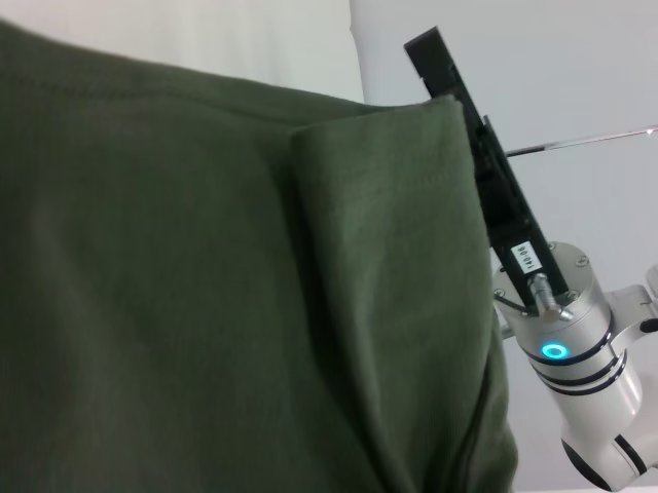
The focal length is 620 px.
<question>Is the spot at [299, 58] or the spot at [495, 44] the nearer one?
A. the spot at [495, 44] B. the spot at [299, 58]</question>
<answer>B.</answer>
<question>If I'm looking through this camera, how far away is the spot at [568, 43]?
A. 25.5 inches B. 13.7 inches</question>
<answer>A.</answer>
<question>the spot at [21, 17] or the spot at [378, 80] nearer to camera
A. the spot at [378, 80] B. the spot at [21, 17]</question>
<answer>B.</answer>
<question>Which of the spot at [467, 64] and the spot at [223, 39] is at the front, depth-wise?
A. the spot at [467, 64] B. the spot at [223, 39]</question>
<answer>B.</answer>
